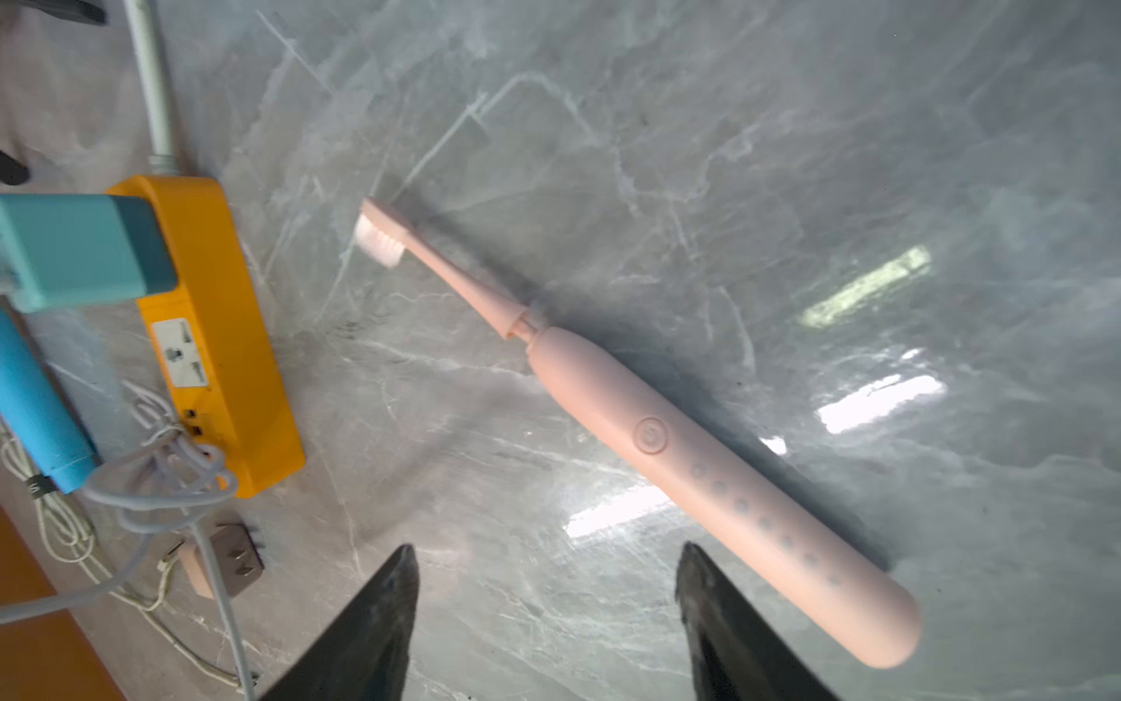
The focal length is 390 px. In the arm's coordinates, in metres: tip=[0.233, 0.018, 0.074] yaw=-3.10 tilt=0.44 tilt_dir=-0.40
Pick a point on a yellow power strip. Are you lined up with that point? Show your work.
Yellow power strip: pixel (212, 339)
Where the gripper would land: (616, 436)
Offset right in the image ≈ -0.199 m
Offset up in the image ≈ 0.020 m
Image right, in the arm's axes = (cos(yaw), sin(yaw)) = (cos(-3.10), sin(-3.10)) = (-0.999, -0.042)
Image up, in the arm's axes = (-sin(yaw), cos(yaw)) = (0.042, -0.999)
Move = offset right · image right + offset up · image up = -0.199 · (-0.999, -0.042) + 0.020 · (0.042, -0.999) = (0.200, -0.012) m
Goal = tip + move = (0.233, 0.018) + (0.200, -0.012) = (0.433, 0.006) m
Distance to move = √(0.200² + (-0.012)²) = 0.200 m
Lined up (within 0.02 m)? 0.200 ≥ 0.02, so no
